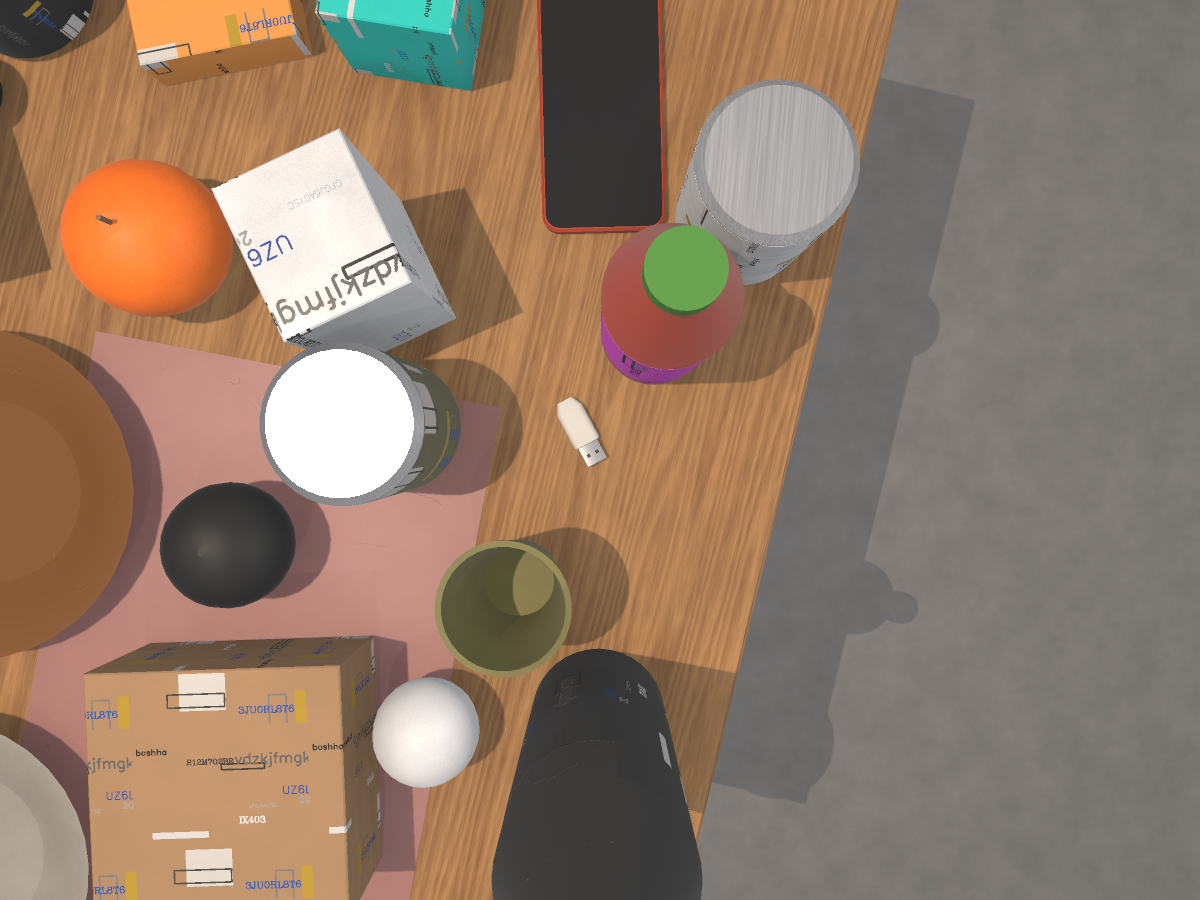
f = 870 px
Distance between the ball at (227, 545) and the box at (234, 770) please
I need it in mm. 112 mm
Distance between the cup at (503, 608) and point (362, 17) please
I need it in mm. 314 mm
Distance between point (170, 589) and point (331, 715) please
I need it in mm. 140 mm
